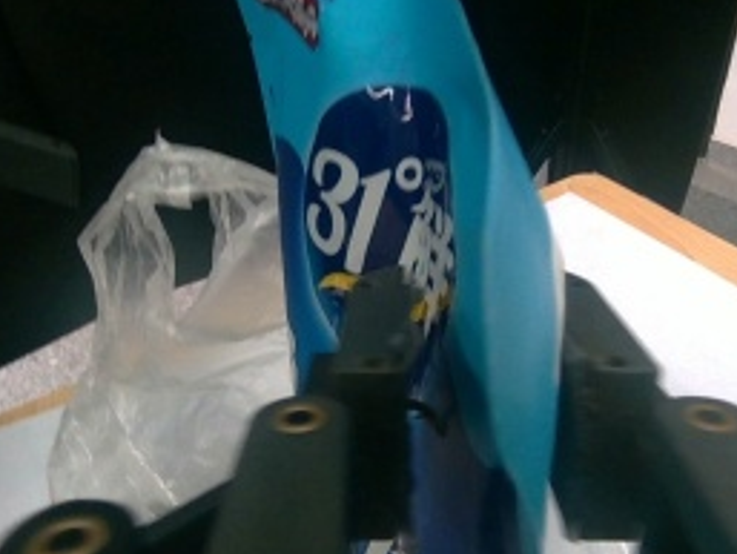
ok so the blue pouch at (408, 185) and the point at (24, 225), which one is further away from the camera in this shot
the point at (24, 225)
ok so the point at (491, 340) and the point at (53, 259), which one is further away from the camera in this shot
the point at (53, 259)
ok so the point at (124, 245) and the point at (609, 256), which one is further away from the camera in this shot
the point at (609, 256)
